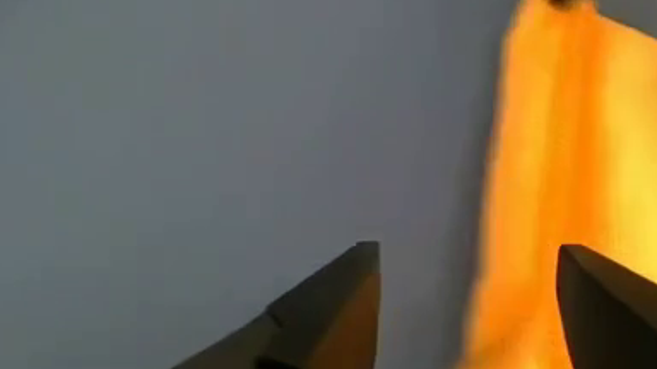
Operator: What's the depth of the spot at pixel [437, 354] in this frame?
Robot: roughly 0.151 m
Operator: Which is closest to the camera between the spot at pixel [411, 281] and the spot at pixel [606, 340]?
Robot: the spot at pixel [606, 340]
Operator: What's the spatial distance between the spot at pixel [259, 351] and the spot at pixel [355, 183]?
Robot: roughly 0.114 m
